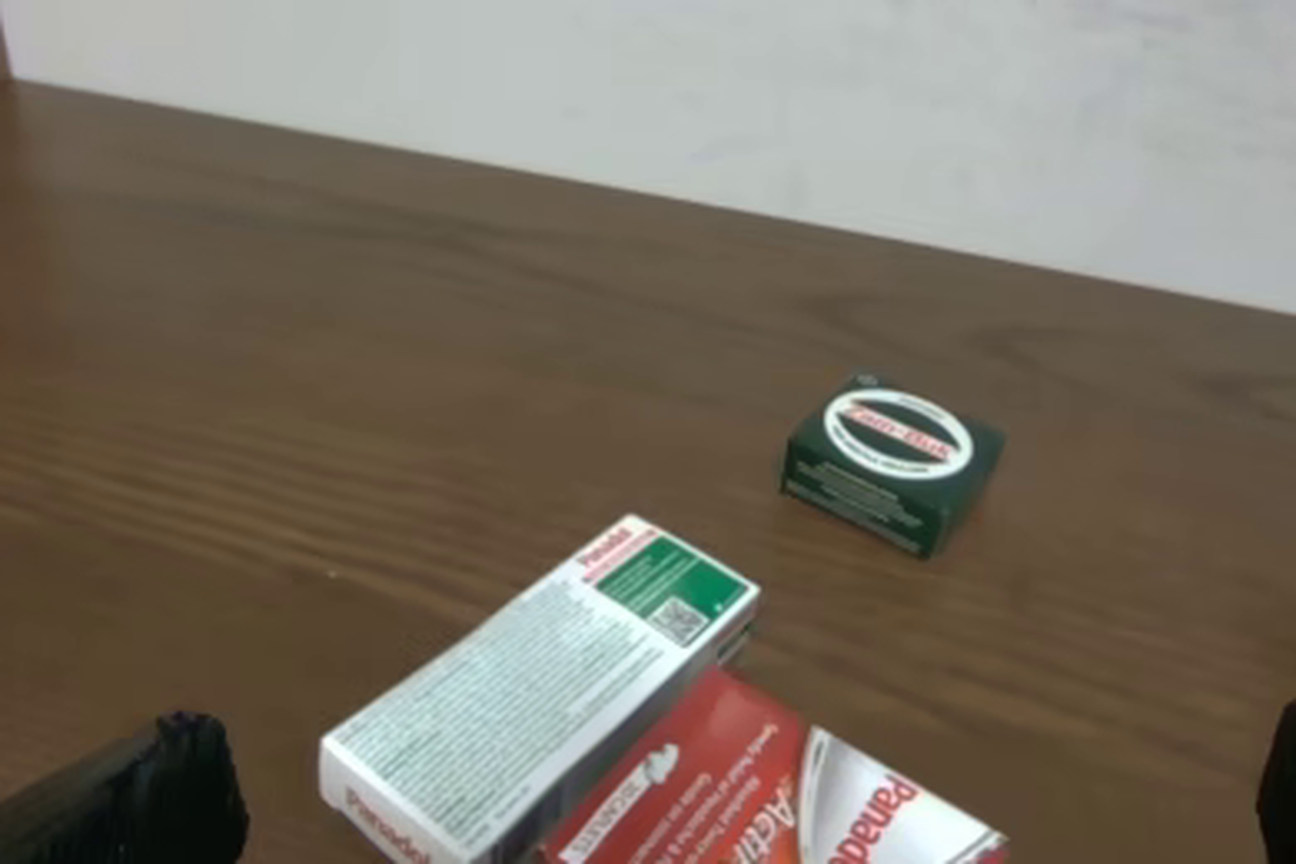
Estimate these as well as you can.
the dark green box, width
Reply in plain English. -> In reality, the dark green box is 6.6 centimetres wide.
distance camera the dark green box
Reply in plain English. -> The estimated depth of the dark green box from the camera is 38.9 centimetres.
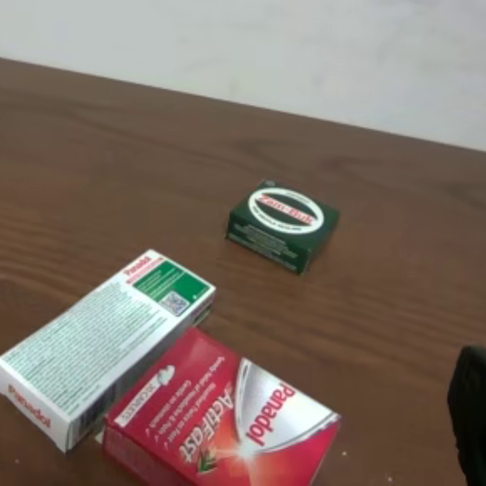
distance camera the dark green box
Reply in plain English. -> The estimated depth of the dark green box from the camera is 38.5 centimetres.
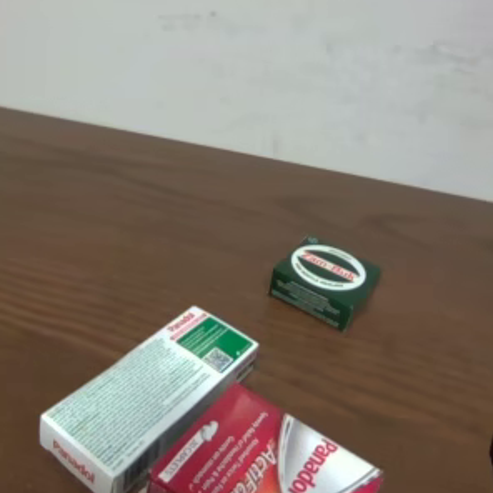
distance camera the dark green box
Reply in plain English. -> The estimated depth of the dark green box from the camera is 38.5 centimetres.
